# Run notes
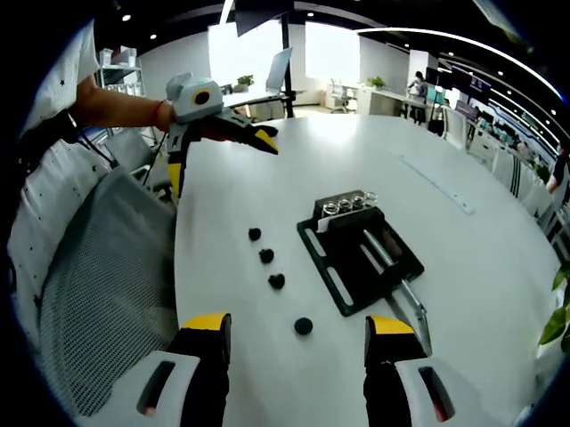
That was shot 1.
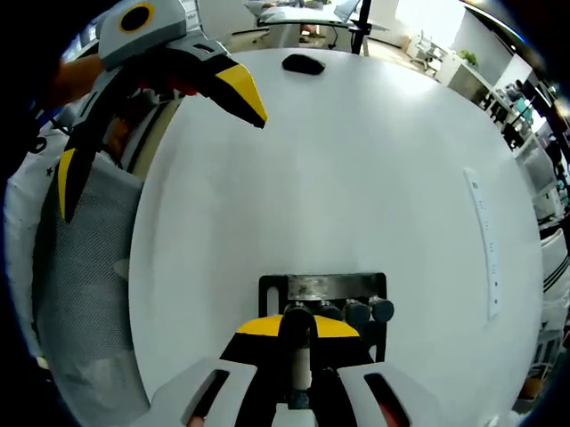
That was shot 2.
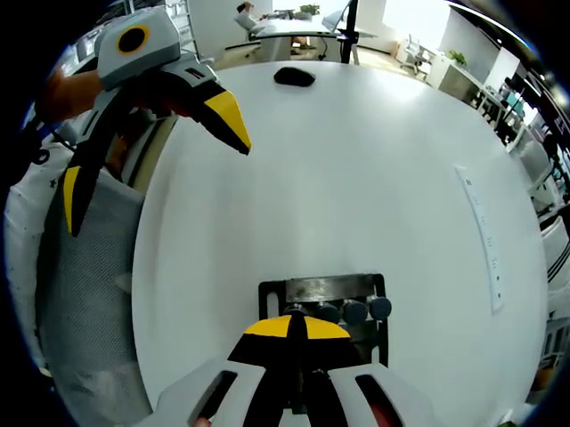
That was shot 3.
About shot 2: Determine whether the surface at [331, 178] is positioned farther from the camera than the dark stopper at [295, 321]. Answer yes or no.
Yes.
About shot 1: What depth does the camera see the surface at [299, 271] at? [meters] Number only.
0.232
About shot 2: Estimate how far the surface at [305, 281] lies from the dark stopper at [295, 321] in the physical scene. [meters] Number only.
0.041
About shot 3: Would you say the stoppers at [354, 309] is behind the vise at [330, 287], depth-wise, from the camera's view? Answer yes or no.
No.
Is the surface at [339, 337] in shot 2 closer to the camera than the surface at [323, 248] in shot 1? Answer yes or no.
Yes.
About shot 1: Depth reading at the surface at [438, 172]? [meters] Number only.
0.427
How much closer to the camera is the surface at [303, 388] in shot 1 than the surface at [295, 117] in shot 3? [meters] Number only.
0.156
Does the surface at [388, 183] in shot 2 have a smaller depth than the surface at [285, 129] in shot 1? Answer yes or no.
Yes.
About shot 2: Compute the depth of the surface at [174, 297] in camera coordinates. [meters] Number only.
0.180
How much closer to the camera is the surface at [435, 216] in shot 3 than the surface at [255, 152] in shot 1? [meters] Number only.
0.249
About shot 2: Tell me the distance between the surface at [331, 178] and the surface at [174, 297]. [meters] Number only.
0.240
